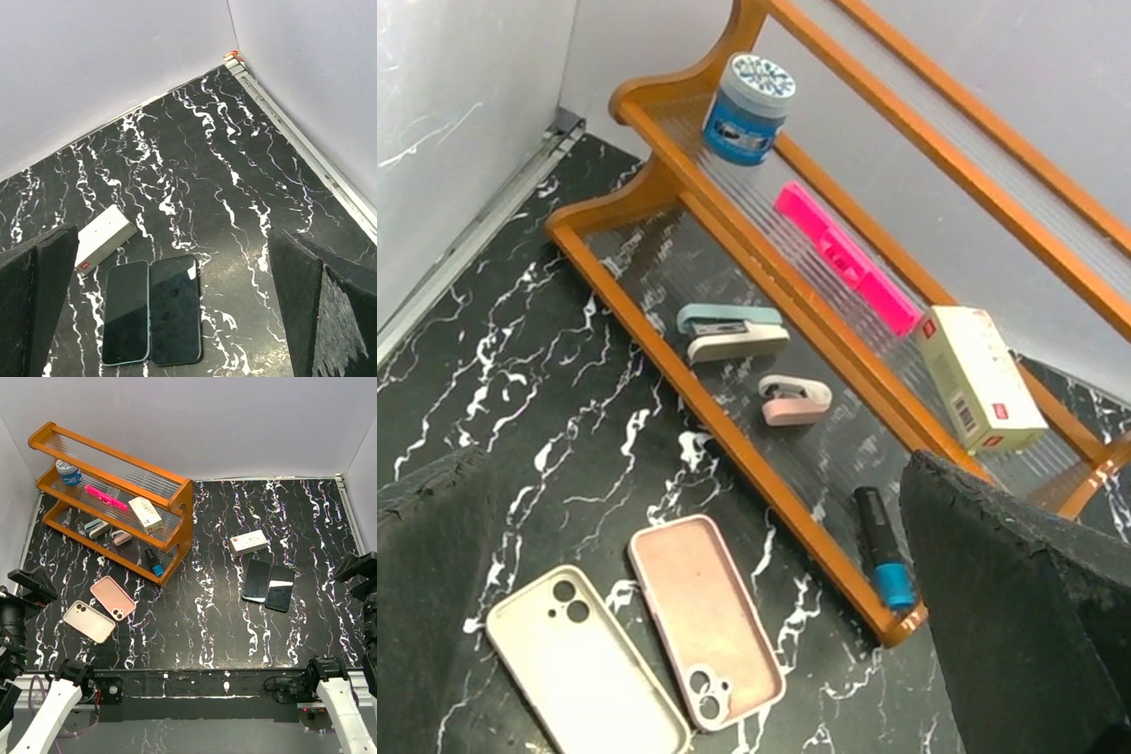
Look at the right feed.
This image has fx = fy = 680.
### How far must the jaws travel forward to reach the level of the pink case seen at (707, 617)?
about 10.7 cm

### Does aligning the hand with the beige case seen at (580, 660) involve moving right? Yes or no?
no

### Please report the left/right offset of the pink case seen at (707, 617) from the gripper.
right: 0.3 cm

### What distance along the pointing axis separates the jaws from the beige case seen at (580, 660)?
about 6.8 cm

